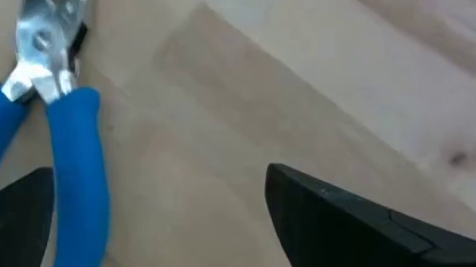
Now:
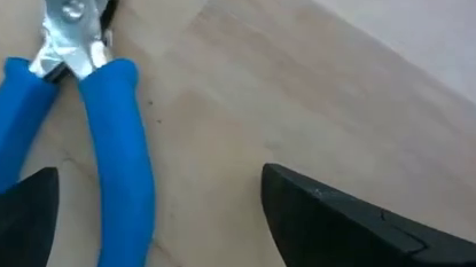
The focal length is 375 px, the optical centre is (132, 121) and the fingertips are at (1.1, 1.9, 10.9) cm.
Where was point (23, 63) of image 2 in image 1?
out of view
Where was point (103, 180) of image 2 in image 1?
[61, 196]
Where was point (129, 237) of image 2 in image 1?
[81, 250]
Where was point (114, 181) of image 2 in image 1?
[72, 197]
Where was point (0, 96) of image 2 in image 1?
out of view
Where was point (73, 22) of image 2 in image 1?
[45, 50]
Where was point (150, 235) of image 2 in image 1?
[104, 248]
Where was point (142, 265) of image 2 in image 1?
out of view
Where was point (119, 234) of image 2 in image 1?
[73, 246]
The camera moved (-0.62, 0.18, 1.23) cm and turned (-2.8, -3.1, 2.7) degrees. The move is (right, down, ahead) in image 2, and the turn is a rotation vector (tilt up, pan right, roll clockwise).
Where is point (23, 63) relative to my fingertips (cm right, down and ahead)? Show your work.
Same point in image 1: out of view, so can't triangulate
Estimated depth ≈ 12.4 cm
Right of the camera = (x - centre x) * depth / focal length = (23 - 132) * 12.4 / 375 = -3.6 cm
Down from the camera = (y - centre y) * depth / focal length = (63 - 121) * 12.4 / 375 = -1.9 cm
From the fingertips = (right, down, depth) - fingertips = (-3.6, -1.9, 12.4) - (1.1, 1.9, 10.9) = (-4.7, -3.8, 1.5) cm
Would the fingertips close on that exact spot? no
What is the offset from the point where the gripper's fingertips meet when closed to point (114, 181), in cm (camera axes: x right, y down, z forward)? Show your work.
Same point in image 1: (72, 197)
Lens distortion: small
With the camera's turn undone = (72, 197) rotated by (2.8, 3.1, -2.7) degrees = (96, 180)
Disparity in x = 96 - 114 = -18 px
Pixels from centre = 96 - 132 = -36 px
Depth = (focal length * move right - pixels from centre * move ahead) / disparity = (375 * (-0.62) - (-36) * 1.23) / (-18) = (-232.5 - (-44.28)) / (-18) = -188.22 / (-18) = 10.5 cm
Right of the camera = (x - centre x) * depth / focal length = (114 - 132) * 10.5 / 375 = -0.5 cm
Down from the camera = (y - centre y) * depth / focal length = (181 - 121) * 10.5 / 375 = 1.7 cm
From the fingertips = (right, down, depth) - fingertips = (-0.5, 1.7, 10.5) - (1.1, 1.9, 10.9) = (-1.6, -0.2, -0.4) cm
Would the fingertips close on that exact spot? yes
